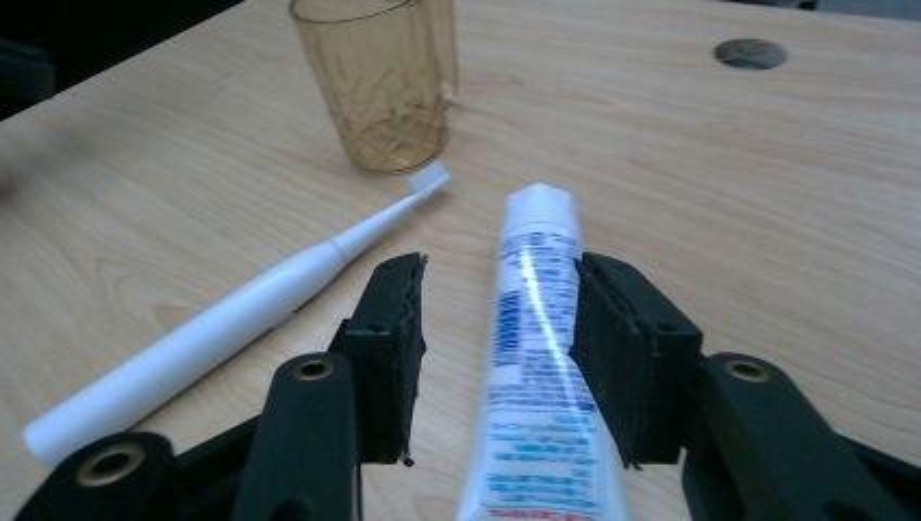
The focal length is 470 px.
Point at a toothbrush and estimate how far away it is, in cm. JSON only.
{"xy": [122, 396], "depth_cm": 20.4}
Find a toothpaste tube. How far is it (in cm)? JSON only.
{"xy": [546, 465], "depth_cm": 16.1}
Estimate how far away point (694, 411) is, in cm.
7.0
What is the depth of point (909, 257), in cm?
21.9
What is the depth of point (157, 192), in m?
0.33
